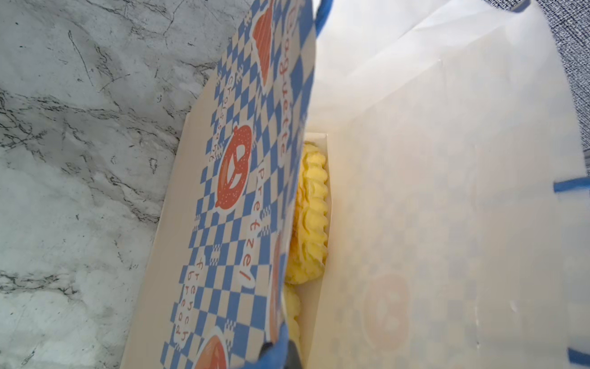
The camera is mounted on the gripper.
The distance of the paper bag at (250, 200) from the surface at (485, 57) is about 0.155 m.
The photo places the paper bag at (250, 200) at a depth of 0.112 m.
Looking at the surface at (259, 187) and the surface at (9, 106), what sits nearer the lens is the surface at (259, 187).
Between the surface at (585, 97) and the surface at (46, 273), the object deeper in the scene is the surface at (585, 97).
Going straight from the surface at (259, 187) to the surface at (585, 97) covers 0.812 m.
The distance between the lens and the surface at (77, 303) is 0.246 m.
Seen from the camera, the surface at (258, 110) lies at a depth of 0.121 m.
